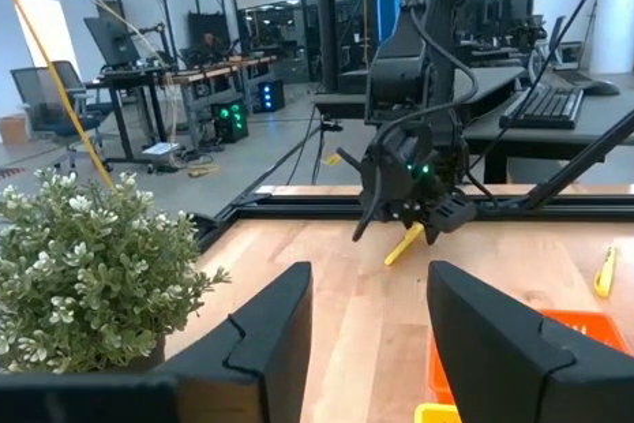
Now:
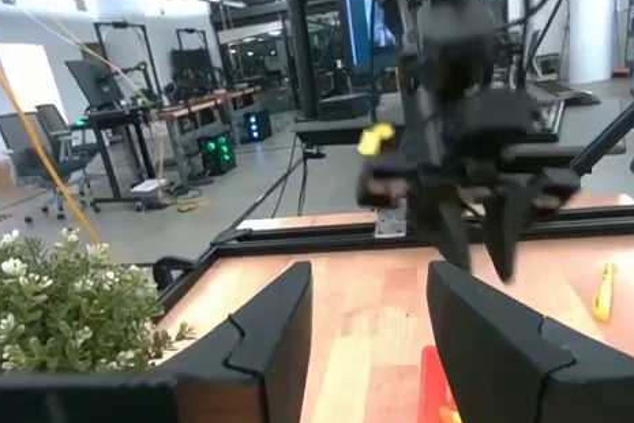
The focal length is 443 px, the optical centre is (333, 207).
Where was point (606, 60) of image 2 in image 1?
[629, 52]
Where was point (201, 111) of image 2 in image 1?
[215, 77]
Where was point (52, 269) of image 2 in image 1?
[112, 208]
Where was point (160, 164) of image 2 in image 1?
[172, 128]
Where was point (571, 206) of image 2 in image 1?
[582, 192]
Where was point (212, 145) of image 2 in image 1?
[225, 112]
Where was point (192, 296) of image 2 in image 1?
[215, 252]
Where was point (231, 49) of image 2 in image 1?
[247, 16]
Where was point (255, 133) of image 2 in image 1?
[268, 103]
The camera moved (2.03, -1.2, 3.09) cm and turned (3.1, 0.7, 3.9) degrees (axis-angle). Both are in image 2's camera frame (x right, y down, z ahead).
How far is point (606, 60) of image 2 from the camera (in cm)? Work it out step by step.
Same point in image 1: (629, 52)
Lens distortion: small
Corrected for the turn = (629, 52) rotated by (-3.1, -0.7, -3.9) degrees = (606, 61)
Parallax in y = 61 - 60 = 1 px, too small to triangulate
Depth by eye ≈ 475.0 cm
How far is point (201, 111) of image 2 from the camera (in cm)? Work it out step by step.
Same point in image 1: (215, 77)
Lens distortion: small
Corrected for the turn = (215, 77) rotated by (-3.1, -0.7, -3.9) degrees = (203, 111)
Parallax in x = 203 - 201 = 2 px, too small to triangulate
Depth by eye ≈ 511.5 cm
